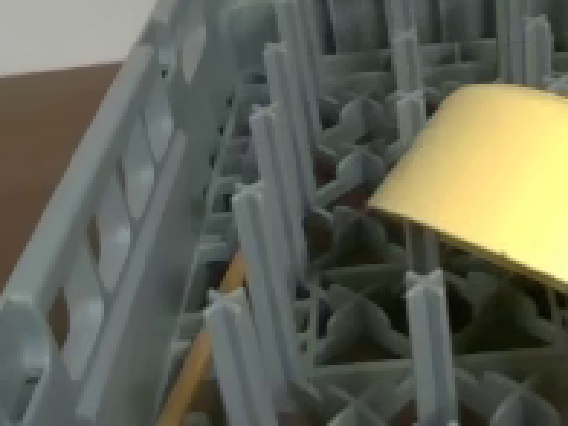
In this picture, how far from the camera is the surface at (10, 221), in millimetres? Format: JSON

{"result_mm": 493}

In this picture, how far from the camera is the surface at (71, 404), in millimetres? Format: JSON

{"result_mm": 279}

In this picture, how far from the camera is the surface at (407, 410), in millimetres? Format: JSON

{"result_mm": 331}

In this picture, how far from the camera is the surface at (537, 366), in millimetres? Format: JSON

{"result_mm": 328}

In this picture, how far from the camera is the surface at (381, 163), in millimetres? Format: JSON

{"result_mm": 449}

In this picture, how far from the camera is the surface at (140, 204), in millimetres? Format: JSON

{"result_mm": 354}

